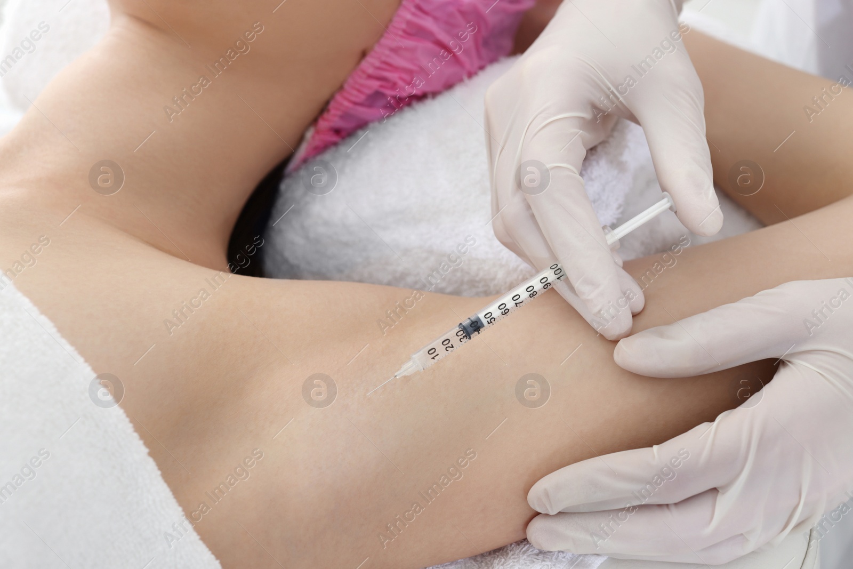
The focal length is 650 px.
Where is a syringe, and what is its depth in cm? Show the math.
Location: (514, 299)
Edges: (368, 394), (669, 200)
Size in pixels = sqrt((669 - 368)^2 + (394 - 200)^2) = 358 px
Physical size ≈ 14.0 cm
Depth = focal length * physical size / size in pixels = 650 * 14.0 / 358 = 25.4 cm
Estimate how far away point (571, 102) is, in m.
0.286
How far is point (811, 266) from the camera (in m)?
0.261
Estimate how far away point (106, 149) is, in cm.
27.2
